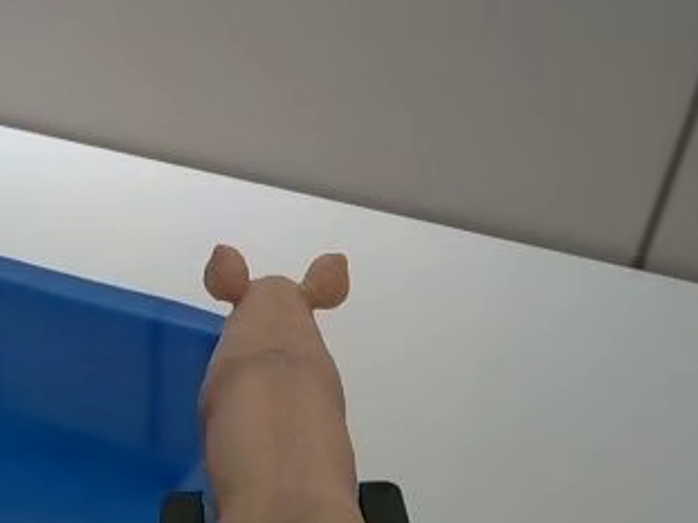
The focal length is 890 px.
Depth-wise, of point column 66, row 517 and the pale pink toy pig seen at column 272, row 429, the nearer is the pale pink toy pig seen at column 272, row 429.
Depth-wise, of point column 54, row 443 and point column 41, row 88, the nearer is point column 54, row 443.
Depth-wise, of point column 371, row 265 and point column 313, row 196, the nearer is point column 371, row 265.
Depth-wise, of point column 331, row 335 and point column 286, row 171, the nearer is point column 331, row 335.
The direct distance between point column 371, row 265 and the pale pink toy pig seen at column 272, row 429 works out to 36.3 centimetres.
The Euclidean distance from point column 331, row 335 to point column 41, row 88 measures 29.6 centimetres.
